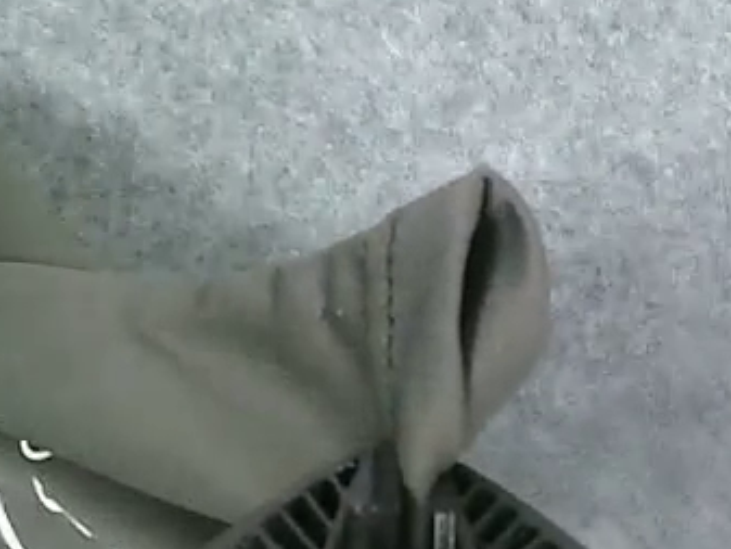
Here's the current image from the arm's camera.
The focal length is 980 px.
**Question:** From where this photo was taken, how far away is the spot at pixel <482, 64> in centimetres?
**Answer:** roughly 27.9 cm

**Question:** In the actual world, the spot at pixel <302, 209> is how far from the spot at pixel <482, 64> in centimetres?
**Answer:** roughly 6.7 cm

**Question:** What's the distance to the spot at pixel <437, 166> from the camera position in centimetres?
**Answer:** roughly 27.1 cm

**Question:** what depth is the spot at pixel <213, 200> at
(Unit: centimetres)
**Answer:** roughly 26.1 cm

**Question:** Distance from camera to the spot at pixel <263, 183>: does it exceed 20 cm? True or false?
**Answer:** true

**Question:** Let me know the depth of the spot at pixel <96, 135>. (Unit: centimetres)
**Answer:** roughly 26.0 cm

